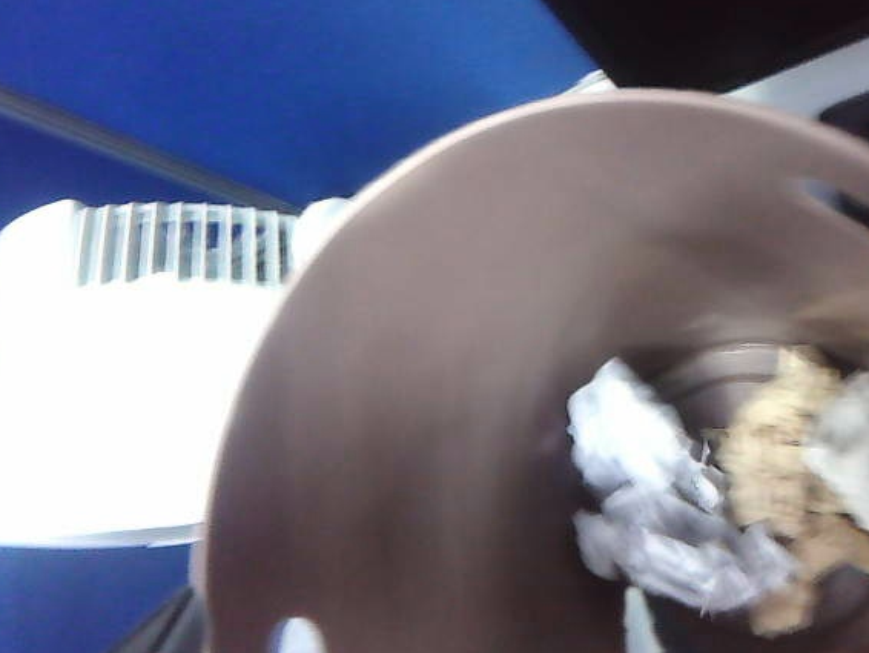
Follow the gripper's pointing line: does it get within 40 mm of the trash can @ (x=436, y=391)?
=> no
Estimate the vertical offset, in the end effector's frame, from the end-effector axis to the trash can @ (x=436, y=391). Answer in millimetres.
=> 73 down
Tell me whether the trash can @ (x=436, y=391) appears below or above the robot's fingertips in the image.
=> above
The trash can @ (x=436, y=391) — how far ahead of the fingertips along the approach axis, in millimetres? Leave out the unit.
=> 152
